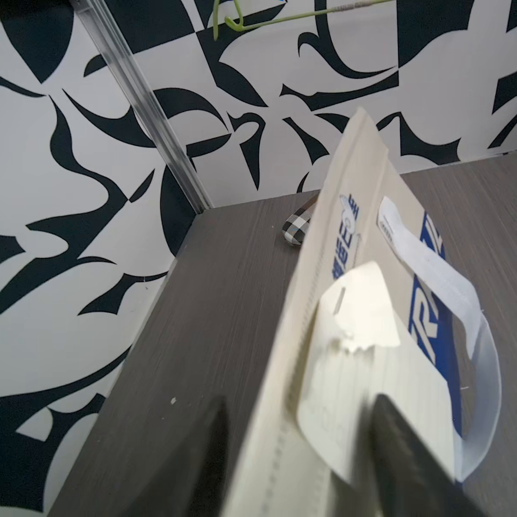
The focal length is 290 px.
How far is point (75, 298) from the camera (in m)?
0.40
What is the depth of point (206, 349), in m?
0.41
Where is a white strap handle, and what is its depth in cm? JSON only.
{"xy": [434, 272], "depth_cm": 17.2}
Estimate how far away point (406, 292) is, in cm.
15.0
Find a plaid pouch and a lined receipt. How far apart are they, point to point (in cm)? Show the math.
Plaid pouch: pixel (296, 227), depth ~ 47.7 cm
Lined receipt: pixel (388, 356), depth ~ 11.0 cm
Difference across the image ~ 7.8 cm
Depth difference = 47.7 - 11.0 = 36.7 cm
Distance = sqrt(difference across the image**2 + depth difference**2) = sqrt(7.8**2 + 36.7**2) = 37.5 cm
